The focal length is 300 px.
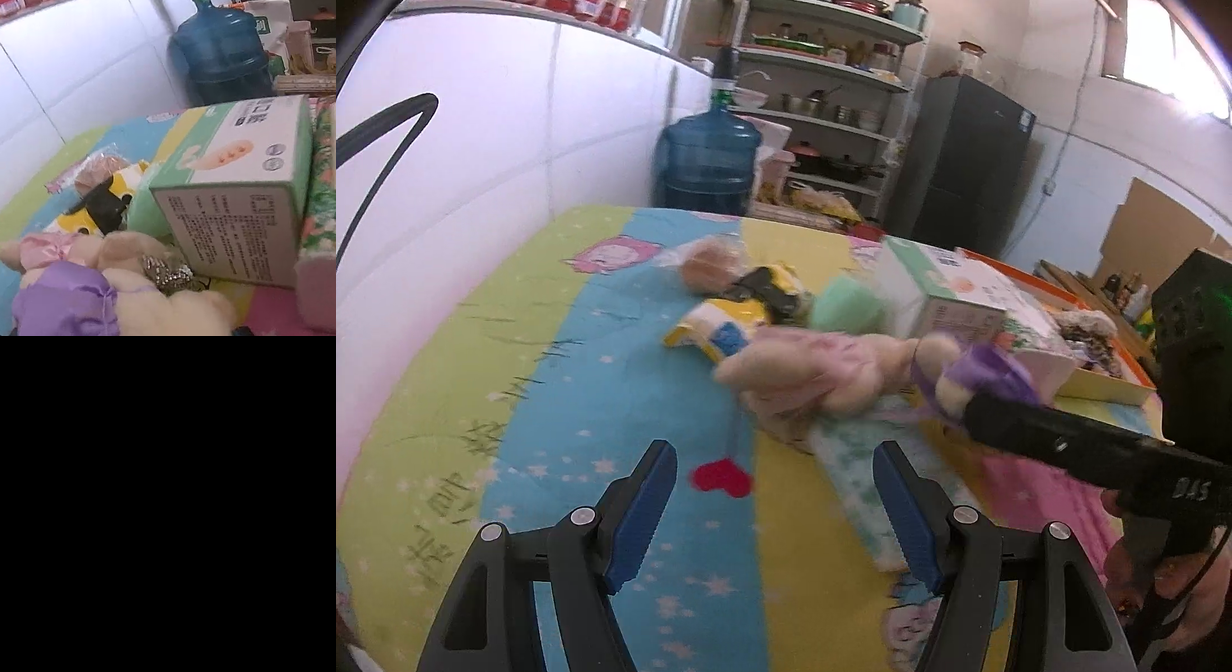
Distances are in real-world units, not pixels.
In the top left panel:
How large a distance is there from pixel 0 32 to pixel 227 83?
0.665 metres

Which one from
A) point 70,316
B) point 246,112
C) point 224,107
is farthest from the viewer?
point 224,107

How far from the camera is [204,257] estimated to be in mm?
149

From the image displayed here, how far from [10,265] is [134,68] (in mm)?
668

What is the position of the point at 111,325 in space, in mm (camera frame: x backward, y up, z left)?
(-86, -51, 18)

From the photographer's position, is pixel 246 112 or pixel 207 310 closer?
pixel 207 310

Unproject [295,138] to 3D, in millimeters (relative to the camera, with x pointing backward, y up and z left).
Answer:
(-120, 15, -54)

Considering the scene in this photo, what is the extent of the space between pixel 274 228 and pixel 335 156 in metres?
0.045

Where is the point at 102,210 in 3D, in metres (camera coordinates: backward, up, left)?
(-0.217, -0.031, 0.049)

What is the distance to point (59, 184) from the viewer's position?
1.200 ft

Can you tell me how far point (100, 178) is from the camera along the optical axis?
0.842ft

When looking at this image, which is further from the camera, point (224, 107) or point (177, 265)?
point (224, 107)

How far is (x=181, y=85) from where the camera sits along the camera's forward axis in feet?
3.080

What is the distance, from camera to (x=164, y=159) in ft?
0.996

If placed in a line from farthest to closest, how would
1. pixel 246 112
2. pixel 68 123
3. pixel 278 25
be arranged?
pixel 278 25
pixel 68 123
pixel 246 112

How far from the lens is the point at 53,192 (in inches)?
13.85

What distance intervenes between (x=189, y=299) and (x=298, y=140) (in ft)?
0.268

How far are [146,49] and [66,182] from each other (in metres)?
0.574

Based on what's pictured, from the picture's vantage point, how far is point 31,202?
360 millimetres

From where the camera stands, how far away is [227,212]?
4.85 inches

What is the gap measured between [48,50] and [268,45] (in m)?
0.910

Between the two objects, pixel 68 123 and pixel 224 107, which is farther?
pixel 68 123

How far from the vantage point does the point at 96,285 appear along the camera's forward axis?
3.79 inches
